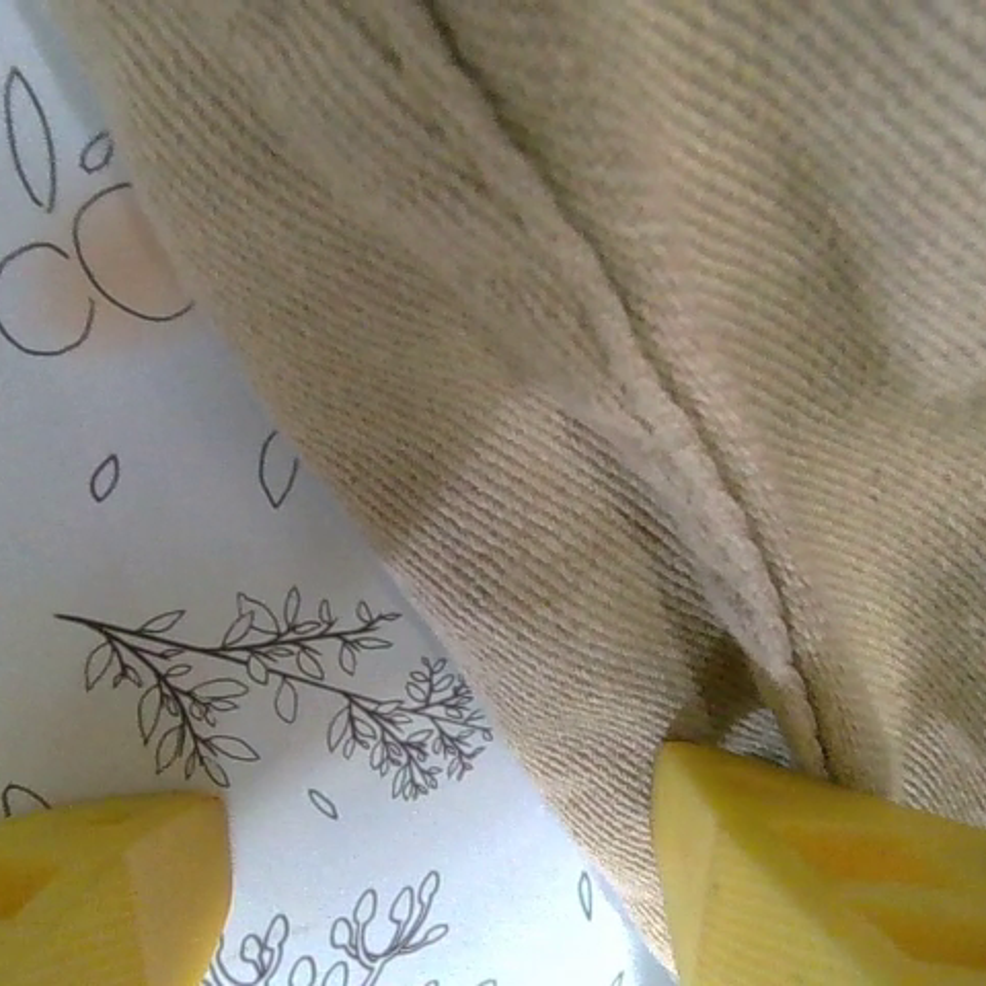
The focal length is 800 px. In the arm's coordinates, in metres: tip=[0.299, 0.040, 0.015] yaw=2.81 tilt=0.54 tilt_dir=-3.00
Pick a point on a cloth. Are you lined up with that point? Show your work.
Cloth: at (740, 210)
Spot straight below the gripper: (399, 762)
Error right in the image ≈ 0.018 m
Error up in the image ≈ 0.061 m
Image right, in the arm's axes = (cos(yaw), sin(yaw)) = (cos(2.81), sin(2.81)) = (-0.946, 0.326)
Image up, in the arm's axes = (-sin(yaw), cos(yaw)) = (-0.326, -0.946)
Move = error right * image right + error up * image up = 0.018 * (-0.946, 0.326) + 0.061 * (-0.326, -0.946) = (-0.037, -0.052) m
New position = tip + move = (0.299, 0.040) + (-0.037, -0.052) = (0.262, -0.012) m
Length of the move = sqrt((-0.037)^2 + (-0.052)^2) = 0.064 m
Lined up (within 0.02 m)? 0.064 >= 0.02, so no
